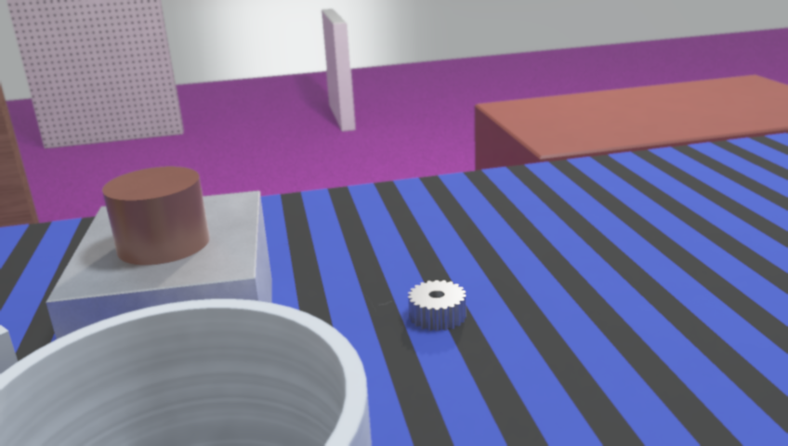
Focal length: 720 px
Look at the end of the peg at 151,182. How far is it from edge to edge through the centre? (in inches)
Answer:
1.6
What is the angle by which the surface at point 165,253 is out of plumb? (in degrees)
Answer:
0
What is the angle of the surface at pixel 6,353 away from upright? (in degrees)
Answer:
0
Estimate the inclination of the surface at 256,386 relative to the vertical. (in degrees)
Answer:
0
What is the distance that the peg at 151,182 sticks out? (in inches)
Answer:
1.2
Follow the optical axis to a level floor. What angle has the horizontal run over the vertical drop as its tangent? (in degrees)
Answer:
66
